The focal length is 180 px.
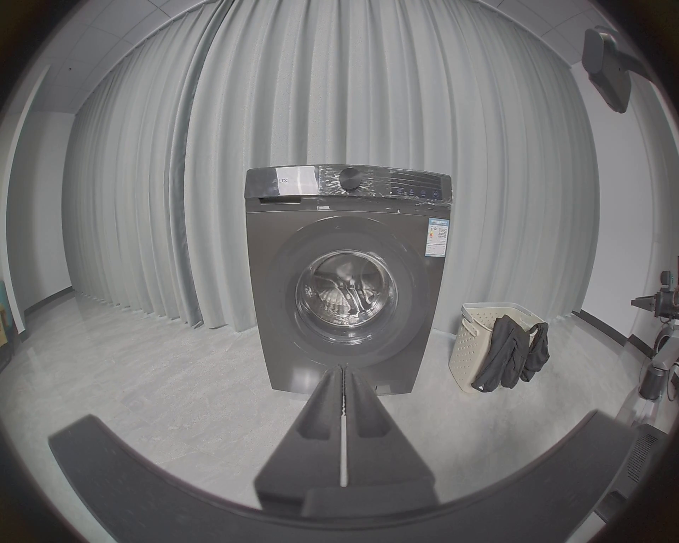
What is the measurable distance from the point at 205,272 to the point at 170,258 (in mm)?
292

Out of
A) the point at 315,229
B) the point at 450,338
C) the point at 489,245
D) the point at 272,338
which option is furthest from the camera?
the point at 450,338

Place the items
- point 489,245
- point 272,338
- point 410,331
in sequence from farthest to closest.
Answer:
point 489,245
point 272,338
point 410,331

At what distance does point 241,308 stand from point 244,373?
1.419 ft

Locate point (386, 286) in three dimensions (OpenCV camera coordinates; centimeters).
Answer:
(14.9, 4.7, 55.8)

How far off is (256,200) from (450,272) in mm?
1080

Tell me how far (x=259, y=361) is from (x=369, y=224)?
2.852ft

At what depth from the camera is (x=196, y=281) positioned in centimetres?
96.2

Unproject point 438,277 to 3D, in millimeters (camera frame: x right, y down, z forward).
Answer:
(307, 19, 522)

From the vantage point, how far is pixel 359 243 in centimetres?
46.9

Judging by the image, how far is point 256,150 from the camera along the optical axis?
0.799 meters

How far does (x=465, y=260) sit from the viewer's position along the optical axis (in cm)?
94.5

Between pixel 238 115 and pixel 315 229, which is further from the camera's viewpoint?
pixel 238 115

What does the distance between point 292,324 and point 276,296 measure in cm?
10.5

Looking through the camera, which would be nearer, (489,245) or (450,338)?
(489,245)

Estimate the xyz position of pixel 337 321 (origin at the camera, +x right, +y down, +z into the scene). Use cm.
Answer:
(-0.3, 17.9, 64.7)

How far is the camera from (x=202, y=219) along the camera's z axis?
91.4cm

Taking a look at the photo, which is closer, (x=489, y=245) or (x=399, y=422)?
(x=399, y=422)

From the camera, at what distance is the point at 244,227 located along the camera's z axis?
0.979 m

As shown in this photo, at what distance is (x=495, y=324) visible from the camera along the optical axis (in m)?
0.517

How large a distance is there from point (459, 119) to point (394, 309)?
1.162 m

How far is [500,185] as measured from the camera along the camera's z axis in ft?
2.617

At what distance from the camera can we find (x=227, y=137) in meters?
0.777
